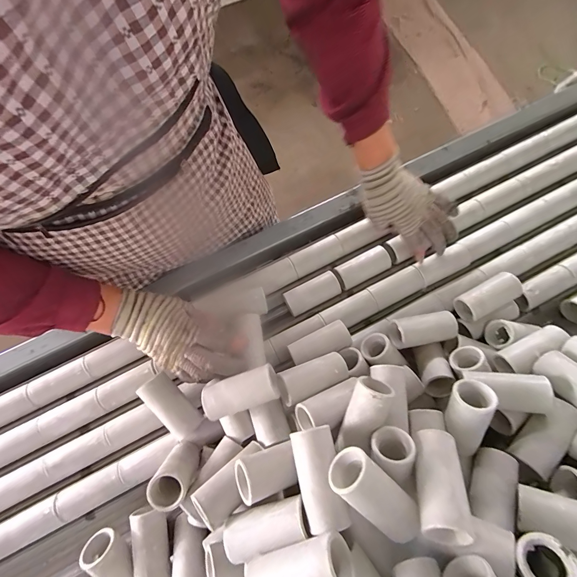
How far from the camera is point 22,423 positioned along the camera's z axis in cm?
42.8

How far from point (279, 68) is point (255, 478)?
1619mm

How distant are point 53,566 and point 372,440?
0.439m

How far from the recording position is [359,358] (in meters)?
0.415

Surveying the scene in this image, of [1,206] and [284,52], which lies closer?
[1,206]

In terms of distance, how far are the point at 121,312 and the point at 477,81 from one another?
5.659ft

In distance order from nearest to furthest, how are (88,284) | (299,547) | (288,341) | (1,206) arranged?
(1,206) → (299,547) → (88,284) → (288,341)

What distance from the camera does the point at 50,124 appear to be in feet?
0.495

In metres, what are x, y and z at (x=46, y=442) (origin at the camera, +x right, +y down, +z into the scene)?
(-0.319, 0.202, 0.422)

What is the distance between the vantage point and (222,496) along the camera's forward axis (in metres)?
0.323

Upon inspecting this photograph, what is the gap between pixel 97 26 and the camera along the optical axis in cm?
14.7

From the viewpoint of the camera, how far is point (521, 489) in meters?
0.312

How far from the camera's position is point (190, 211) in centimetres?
36.9

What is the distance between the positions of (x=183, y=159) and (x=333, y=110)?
180mm

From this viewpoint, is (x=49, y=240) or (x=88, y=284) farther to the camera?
(x=88, y=284)

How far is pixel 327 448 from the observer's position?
0.990 feet

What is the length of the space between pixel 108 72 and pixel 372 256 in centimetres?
40.8

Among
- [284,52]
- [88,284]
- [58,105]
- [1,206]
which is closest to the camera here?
[58,105]

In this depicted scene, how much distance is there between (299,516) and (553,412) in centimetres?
29.0

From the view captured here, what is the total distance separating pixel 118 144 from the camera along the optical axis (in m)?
0.199

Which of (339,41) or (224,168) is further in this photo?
(224,168)

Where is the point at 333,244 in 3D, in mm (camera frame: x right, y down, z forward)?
(70, -68, 502)

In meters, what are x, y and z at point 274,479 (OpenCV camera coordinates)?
(-0.014, 0.186, 0.313)
